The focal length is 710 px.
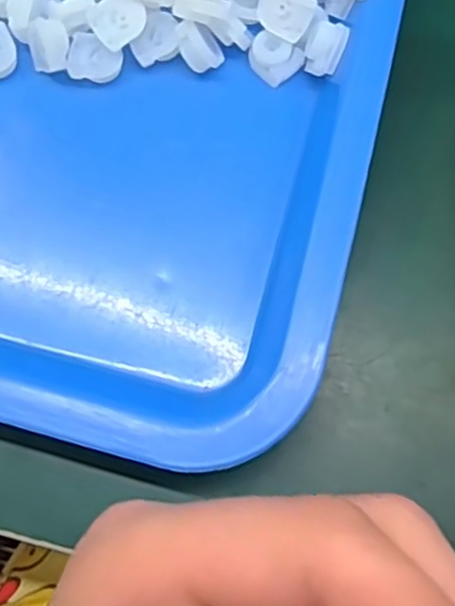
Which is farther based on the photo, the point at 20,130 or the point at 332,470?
the point at 20,130

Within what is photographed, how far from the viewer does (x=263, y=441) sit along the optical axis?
0.190 metres

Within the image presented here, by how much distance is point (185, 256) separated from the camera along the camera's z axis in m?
0.230

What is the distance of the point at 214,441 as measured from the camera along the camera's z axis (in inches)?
7.46

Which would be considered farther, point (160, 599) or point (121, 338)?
point (121, 338)

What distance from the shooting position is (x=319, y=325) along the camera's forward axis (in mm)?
195

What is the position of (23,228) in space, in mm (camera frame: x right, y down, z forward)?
(-68, -25, 235)

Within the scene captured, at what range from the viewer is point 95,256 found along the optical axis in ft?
0.758

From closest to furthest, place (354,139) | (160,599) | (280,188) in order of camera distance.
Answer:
(160,599) < (354,139) < (280,188)

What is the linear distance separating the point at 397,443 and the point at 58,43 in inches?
6.65

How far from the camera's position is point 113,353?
0.723 feet

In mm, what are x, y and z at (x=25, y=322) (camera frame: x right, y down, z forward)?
(-63, 6, 226)

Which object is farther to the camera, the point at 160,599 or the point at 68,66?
the point at 68,66

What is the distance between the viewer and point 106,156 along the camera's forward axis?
24.1 centimetres

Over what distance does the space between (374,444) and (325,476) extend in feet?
0.056

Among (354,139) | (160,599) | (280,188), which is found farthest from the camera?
(280,188)

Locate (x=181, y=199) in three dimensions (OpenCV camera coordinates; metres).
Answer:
(-0.016, -0.035, 0.236)

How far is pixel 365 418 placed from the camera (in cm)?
21.8

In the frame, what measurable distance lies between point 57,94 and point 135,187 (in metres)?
0.046

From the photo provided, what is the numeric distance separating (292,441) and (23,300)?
0.306 feet

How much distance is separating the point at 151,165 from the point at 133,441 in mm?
97

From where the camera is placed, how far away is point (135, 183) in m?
0.239
